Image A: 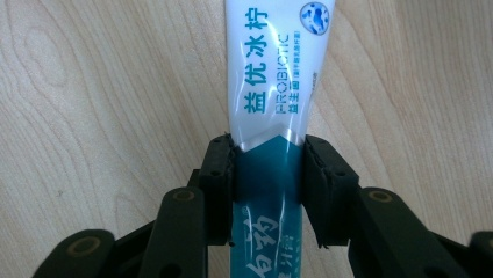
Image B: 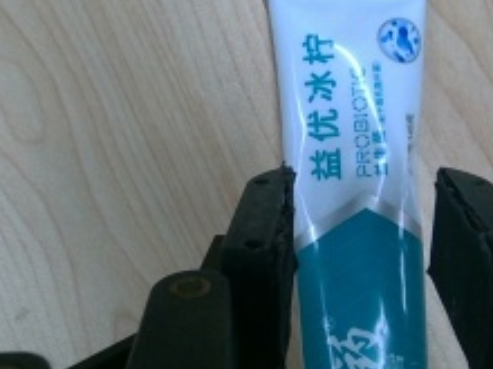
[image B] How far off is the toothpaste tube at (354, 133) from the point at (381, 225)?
2.4 cm.
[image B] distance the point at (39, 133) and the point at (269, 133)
6.4 cm.
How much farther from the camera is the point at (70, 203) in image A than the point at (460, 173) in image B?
2.3 cm.
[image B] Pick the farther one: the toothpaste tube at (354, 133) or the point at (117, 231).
The point at (117, 231).
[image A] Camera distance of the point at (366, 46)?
11.0 cm.
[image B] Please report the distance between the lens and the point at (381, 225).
12.0 cm.
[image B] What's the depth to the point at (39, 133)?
14.5 cm.
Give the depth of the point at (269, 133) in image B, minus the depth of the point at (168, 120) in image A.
3.0 cm.
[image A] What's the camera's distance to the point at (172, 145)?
11.2 cm.
